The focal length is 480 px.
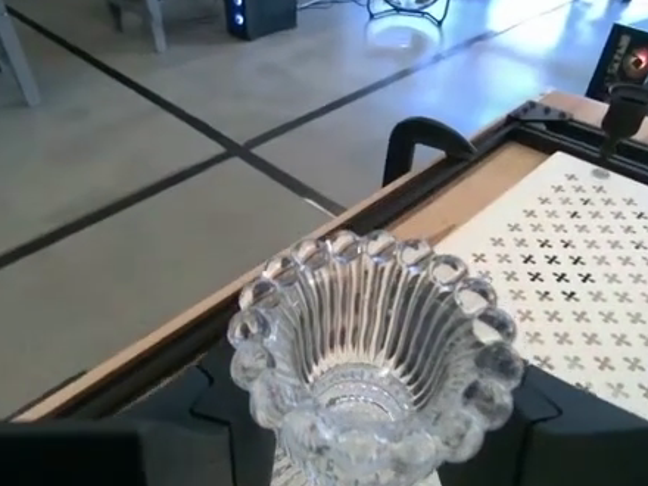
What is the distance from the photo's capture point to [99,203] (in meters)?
2.02

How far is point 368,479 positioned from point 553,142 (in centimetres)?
62.2

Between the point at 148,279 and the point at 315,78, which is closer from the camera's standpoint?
the point at 148,279

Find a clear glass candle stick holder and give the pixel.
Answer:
[376,363]

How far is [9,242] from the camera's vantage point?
1832 mm

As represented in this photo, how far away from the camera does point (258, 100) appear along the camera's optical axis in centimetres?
275.5

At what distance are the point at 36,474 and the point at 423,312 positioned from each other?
0.06 metres

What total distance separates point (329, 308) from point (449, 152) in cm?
50.9

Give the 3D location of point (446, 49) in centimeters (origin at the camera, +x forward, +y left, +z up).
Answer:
(333.9, -84.8, 134.2)

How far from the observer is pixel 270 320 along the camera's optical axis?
0.236ft

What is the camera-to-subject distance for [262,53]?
3304 millimetres

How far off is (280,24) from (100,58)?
4.337 feet

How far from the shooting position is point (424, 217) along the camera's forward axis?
1.655 feet

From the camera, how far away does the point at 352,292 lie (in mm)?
79

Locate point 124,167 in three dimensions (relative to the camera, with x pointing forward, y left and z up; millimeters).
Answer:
(2232, 951, 361)

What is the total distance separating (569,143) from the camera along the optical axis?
59.8 cm

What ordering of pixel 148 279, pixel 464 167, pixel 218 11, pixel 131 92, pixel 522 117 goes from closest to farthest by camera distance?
pixel 464 167 < pixel 522 117 < pixel 148 279 < pixel 131 92 < pixel 218 11
